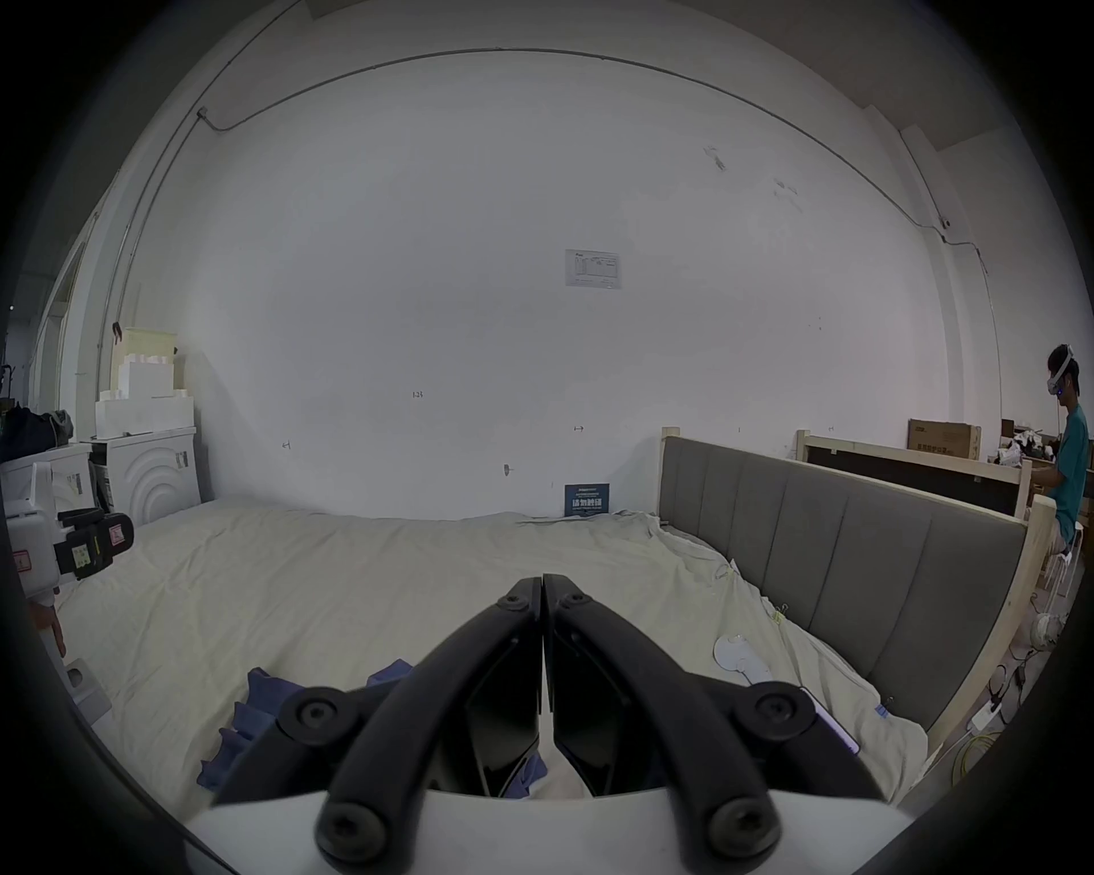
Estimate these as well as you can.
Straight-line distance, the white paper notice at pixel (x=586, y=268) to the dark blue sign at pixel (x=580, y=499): 91 cm.
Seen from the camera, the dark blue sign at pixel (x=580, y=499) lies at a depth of 124 cm.
